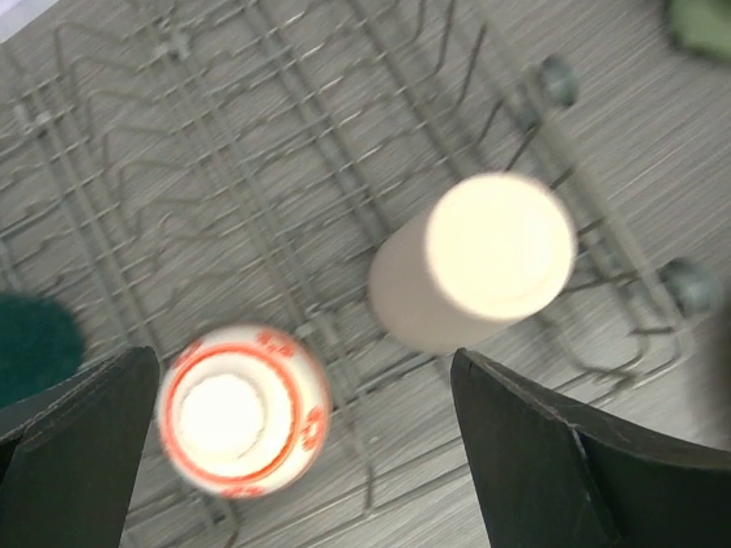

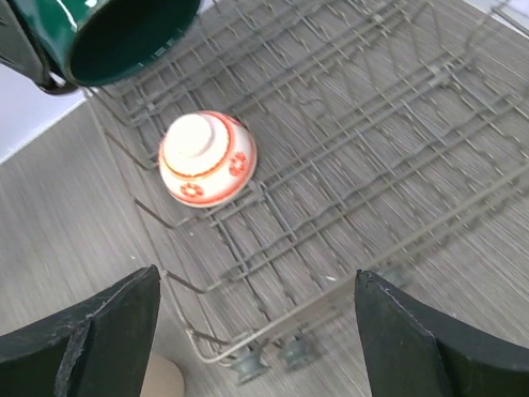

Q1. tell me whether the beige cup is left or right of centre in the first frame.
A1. right

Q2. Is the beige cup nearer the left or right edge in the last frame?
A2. left

